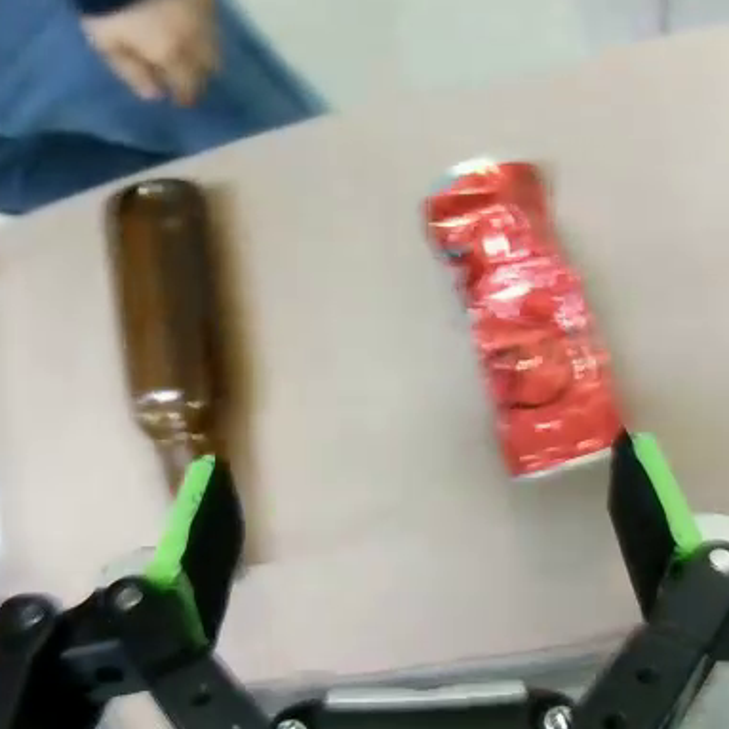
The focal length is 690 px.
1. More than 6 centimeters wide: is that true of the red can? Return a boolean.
False
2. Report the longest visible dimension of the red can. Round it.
13 centimeters.
